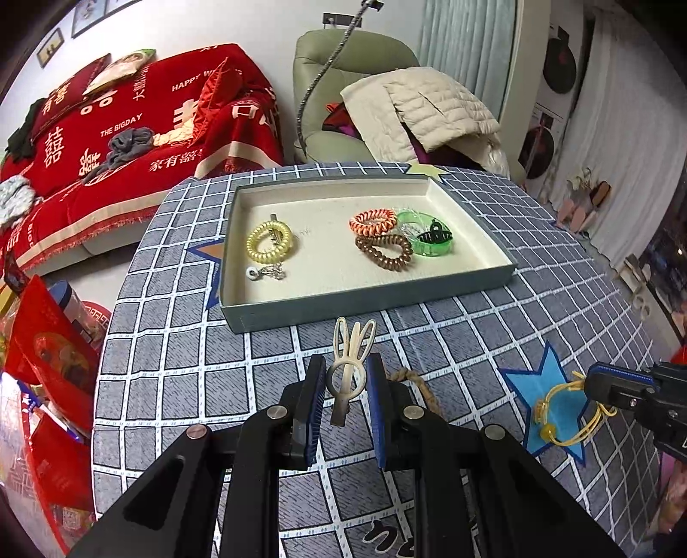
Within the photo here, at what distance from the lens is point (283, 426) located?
0.247 ft

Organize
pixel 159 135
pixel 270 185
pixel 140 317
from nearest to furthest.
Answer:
pixel 140 317, pixel 270 185, pixel 159 135

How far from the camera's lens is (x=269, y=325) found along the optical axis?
0.204 m

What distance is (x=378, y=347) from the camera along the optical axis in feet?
0.671

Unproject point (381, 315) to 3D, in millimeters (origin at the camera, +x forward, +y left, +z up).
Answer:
(226, -30, -19)

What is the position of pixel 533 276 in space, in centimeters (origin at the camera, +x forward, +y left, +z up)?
(28.1, -24.2, 2.2)

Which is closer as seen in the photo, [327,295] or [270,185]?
[327,295]

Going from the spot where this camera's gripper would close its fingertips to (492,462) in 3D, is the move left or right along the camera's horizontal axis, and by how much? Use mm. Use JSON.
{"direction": "right", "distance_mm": 39}

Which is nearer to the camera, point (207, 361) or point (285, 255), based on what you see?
point (207, 361)

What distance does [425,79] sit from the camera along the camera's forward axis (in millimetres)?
615

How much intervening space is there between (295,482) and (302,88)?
1309 millimetres

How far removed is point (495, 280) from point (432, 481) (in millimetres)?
249

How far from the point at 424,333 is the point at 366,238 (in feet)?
0.389

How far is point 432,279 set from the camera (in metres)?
0.214

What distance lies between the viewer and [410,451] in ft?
0.218

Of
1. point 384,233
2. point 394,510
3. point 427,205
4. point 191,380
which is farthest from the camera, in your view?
point 427,205

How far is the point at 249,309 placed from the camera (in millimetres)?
184

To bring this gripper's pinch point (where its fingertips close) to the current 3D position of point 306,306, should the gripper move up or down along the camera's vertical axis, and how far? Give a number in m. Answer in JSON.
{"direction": "up", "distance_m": 0.025}

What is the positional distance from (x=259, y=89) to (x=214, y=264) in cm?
136.6

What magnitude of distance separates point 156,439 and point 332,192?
349 mm

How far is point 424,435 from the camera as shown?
6.7cm

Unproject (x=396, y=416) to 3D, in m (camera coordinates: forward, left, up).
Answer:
(0.080, -0.016, -0.040)

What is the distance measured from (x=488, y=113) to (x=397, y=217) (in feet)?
2.612

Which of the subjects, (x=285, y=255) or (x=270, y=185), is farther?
(x=270, y=185)

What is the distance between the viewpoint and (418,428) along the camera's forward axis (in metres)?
0.071

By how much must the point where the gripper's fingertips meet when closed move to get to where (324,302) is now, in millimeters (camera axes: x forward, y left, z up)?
(68, 17, 28)

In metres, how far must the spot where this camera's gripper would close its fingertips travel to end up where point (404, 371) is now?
0.074
